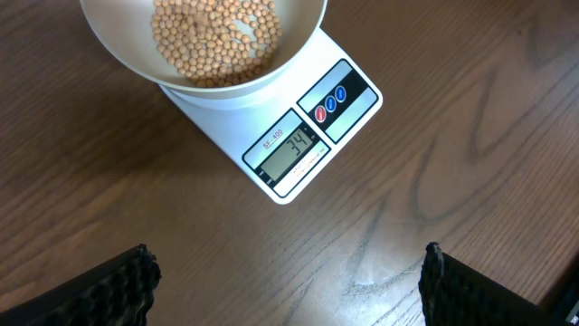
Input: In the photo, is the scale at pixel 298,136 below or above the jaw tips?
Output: above
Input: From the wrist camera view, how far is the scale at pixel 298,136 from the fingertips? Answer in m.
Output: 0.192 metres
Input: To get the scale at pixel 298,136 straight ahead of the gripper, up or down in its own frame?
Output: down
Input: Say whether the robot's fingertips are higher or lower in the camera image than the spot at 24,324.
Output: higher
